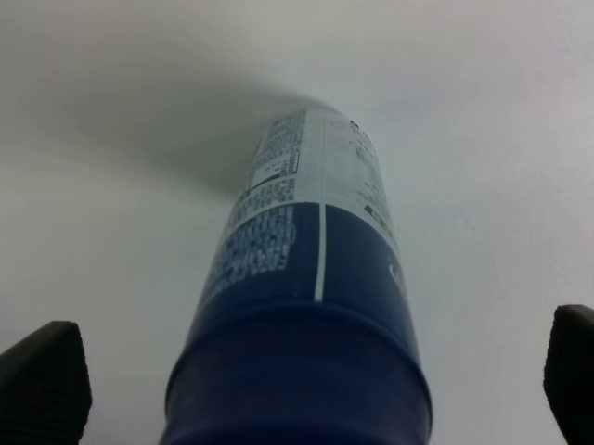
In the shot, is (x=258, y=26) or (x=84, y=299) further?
(x=84, y=299)

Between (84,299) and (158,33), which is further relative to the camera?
(84,299)

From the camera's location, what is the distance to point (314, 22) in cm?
20.7

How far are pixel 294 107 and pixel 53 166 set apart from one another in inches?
3.98

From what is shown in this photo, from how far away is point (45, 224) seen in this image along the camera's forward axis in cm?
24.2

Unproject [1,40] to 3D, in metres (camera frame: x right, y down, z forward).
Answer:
(-0.111, -0.068, 0.212)

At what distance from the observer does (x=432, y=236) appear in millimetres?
241

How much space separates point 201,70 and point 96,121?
0.047 m

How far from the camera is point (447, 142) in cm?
22.5

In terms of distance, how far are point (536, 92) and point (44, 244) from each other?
0.210 m

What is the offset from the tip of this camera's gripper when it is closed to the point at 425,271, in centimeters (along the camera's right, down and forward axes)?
(5.1, -0.7, 12.8)

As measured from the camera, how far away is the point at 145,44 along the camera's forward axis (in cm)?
21.1

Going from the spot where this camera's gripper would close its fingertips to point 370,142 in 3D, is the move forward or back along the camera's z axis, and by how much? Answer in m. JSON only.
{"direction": "forward", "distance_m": 0.097}

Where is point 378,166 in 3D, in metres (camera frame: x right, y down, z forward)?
(0.029, -0.021, 0.211)

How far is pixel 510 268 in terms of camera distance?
24.7 centimetres

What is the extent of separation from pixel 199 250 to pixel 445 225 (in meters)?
0.106

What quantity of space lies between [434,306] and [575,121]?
0.315ft

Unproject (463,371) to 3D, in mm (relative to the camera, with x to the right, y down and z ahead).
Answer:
(77, 70, 270)

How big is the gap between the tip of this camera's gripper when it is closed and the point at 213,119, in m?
0.129

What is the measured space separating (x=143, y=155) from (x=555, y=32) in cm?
16.3

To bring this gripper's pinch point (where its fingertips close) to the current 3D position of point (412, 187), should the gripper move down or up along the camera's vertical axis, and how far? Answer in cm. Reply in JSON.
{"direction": "up", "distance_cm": 4.3}

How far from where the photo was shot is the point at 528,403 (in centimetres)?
27.7

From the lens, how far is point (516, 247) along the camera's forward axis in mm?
243

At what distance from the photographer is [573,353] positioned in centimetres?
11.0
